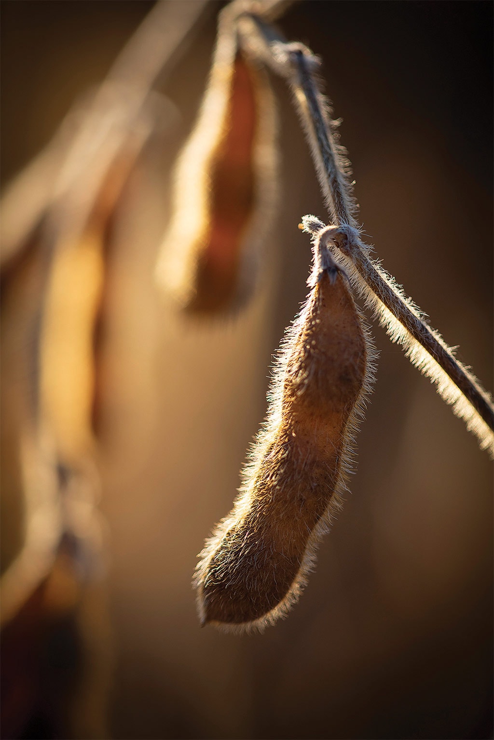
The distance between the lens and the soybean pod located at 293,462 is 68 millimeters.
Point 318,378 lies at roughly 65 millimeters from the camera.
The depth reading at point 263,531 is 70 millimeters.
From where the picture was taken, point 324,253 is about 65 millimeters away.
